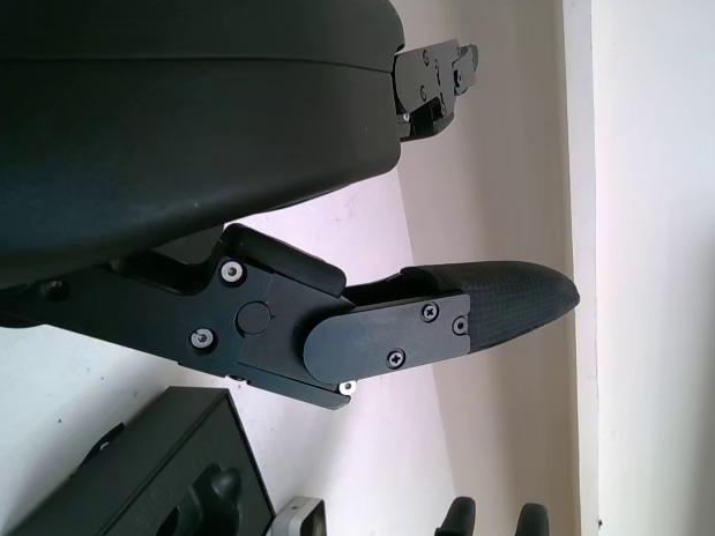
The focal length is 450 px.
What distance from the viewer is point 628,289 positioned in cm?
58.6

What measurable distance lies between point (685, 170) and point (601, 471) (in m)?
0.50

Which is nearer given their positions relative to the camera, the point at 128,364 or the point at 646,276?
the point at 128,364

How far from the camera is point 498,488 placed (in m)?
0.80

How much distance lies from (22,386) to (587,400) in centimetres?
68.6

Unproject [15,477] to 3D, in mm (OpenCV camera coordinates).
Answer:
(-116, 71, 154)

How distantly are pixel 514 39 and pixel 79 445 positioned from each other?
52.4 centimetres

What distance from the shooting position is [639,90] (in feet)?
1.59

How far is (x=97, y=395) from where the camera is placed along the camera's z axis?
18.4 cm

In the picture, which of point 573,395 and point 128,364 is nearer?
point 128,364

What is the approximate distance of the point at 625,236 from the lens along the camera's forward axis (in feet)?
1.83

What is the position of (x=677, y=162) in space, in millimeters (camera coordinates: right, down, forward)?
(362, -120, 506)

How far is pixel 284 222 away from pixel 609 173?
404mm

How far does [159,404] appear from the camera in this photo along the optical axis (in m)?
0.20

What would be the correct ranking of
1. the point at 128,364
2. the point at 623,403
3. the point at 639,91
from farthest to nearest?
the point at 623,403 > the point at 639,91 > the point at 128,364

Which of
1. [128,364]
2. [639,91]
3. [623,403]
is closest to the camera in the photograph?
[128,364]

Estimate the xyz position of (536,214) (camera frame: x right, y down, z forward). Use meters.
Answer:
(0.225, -0.067, 0.566)

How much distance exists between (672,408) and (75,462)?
2.440ft

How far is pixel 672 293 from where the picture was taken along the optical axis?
1.880 ft

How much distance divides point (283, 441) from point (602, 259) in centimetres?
46.4

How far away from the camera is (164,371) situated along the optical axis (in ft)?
0.73

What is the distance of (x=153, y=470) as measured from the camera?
16.3 cm

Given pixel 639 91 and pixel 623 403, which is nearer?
pixel 639 91
